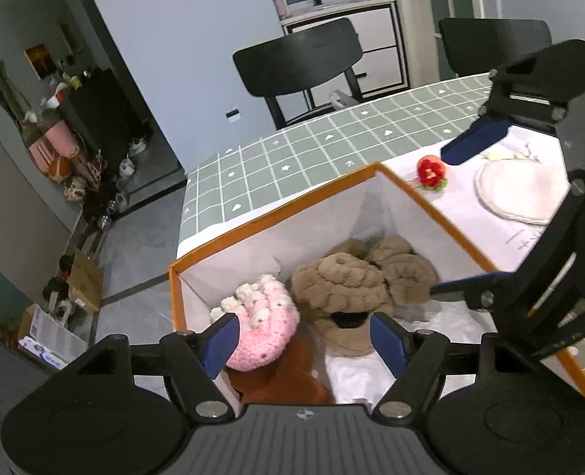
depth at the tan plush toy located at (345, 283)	0.260 m.
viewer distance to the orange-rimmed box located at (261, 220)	0.270 m.
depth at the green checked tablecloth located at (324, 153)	0.515 m.
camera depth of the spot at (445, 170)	0.373 m.
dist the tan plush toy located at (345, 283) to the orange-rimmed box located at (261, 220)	0.090 m.
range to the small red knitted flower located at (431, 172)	0.360 m.
